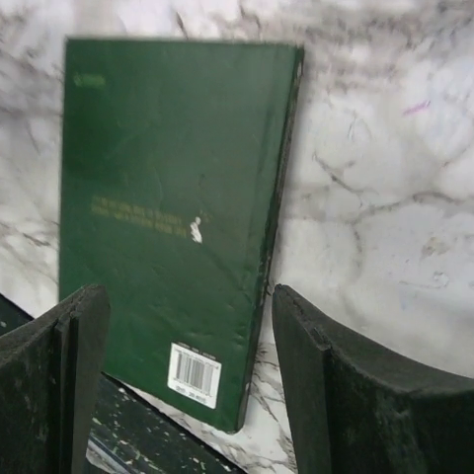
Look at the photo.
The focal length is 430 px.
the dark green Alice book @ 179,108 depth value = 230 mm
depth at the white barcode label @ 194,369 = 258 mm
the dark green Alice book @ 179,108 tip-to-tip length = 213 mm
